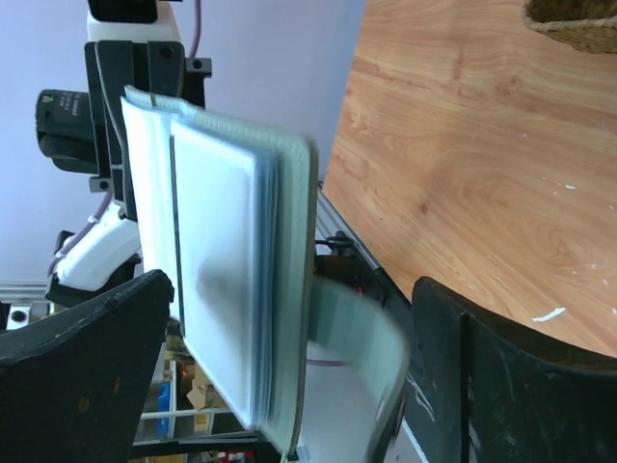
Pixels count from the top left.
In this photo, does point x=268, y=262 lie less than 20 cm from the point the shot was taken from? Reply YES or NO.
YES
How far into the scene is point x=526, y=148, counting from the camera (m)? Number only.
0.374
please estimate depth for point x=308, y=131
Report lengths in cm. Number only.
84.5
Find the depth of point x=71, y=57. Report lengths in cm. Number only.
67.9
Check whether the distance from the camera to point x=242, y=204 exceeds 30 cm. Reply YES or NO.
NO
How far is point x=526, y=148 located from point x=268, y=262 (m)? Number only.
0.344
